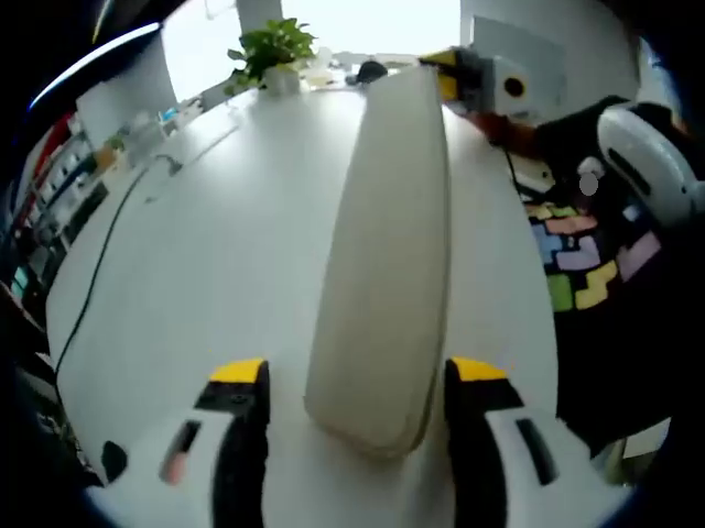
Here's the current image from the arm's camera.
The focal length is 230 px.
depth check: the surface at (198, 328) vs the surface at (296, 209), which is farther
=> The surface at (296, 209) is further.
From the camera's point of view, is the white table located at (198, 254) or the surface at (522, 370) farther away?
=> The white table located at (198, 254), I'd say.
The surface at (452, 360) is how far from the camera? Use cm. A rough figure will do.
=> About 10 centimeters.
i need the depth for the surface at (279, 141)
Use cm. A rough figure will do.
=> The surface at (279, 141) sits about 34 centimeters away.
